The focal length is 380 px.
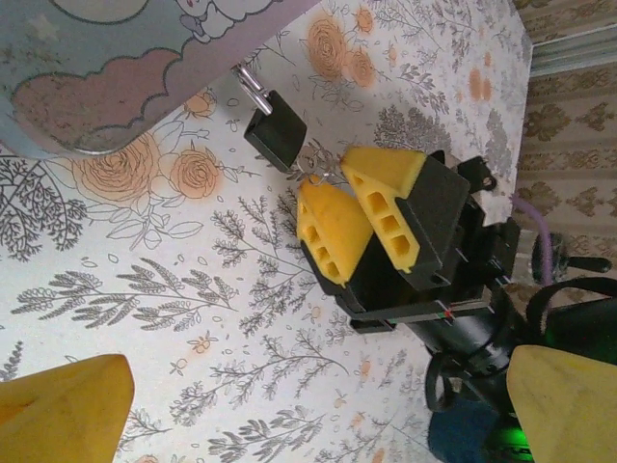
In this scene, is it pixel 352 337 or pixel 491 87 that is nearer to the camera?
pixel 352 337

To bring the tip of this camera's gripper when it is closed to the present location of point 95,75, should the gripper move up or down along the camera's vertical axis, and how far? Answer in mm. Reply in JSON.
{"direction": "up", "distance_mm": 77}

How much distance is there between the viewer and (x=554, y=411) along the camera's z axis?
0.251ft

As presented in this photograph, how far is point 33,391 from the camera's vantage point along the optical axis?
0.073 metres

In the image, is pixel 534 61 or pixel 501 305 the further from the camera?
pixel 534 61

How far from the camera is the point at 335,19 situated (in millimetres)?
276

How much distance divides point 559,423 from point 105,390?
0.097 meters

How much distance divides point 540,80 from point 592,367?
764 millimetres

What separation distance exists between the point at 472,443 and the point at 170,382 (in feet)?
1.182

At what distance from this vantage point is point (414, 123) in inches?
14.57

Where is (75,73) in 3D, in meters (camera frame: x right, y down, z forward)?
(-0.062, -0.042, 0.098)

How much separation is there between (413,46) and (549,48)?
1.466 feet

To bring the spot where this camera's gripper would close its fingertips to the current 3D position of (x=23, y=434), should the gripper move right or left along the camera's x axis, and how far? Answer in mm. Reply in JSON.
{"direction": "left", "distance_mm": 50}

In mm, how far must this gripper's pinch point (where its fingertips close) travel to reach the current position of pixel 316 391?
219

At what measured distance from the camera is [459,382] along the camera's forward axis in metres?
0.237

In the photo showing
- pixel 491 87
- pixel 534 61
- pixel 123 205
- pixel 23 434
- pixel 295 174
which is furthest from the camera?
pixel 534 61

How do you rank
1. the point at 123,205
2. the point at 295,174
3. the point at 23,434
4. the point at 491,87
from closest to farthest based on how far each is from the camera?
the point at 23,434
the point at 123,205
the point at 295,174
the point at 491,87

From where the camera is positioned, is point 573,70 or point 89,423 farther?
point 573,70

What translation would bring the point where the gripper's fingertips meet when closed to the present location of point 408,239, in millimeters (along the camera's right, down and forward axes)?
(42, -31, 78)

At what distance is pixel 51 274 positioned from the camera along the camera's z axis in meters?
0.160

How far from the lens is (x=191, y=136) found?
20.2cm

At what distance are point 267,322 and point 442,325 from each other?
11.2cm

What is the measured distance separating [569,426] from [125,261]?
18.0 centimetres

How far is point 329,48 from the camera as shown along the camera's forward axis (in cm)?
27.4

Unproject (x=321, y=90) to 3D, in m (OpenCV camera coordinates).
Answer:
(0.007, -0.103, 0.272)

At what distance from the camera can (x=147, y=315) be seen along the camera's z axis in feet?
0.630

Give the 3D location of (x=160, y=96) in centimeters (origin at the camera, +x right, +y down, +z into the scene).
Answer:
(-4.6, -4.2, 11.5)
